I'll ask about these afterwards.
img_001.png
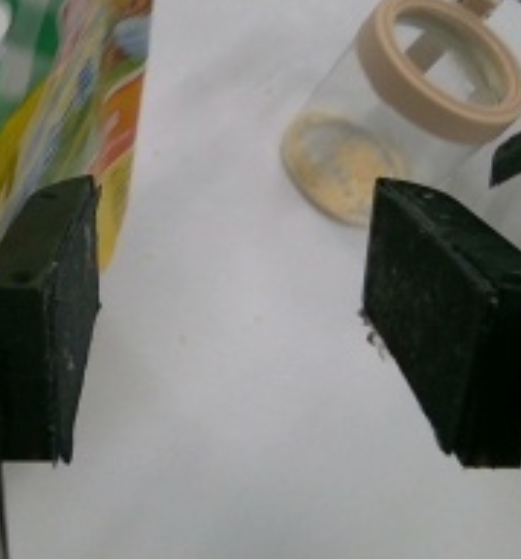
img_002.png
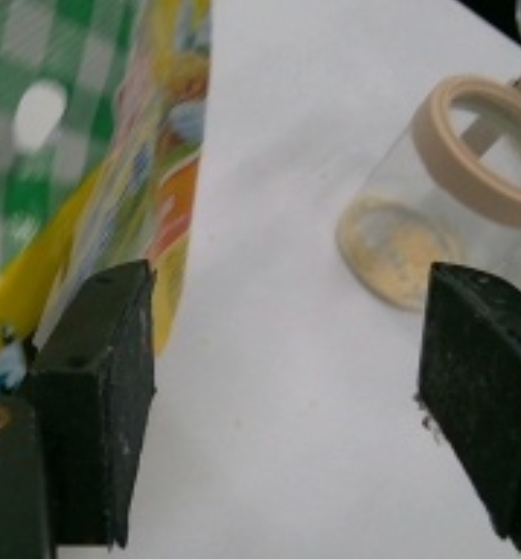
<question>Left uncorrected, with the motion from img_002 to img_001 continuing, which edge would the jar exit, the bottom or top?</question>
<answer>Top</answer>
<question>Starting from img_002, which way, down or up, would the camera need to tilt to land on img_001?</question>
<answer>Down</answer>
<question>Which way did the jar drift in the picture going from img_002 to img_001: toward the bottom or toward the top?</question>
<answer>Toward the top</answer>
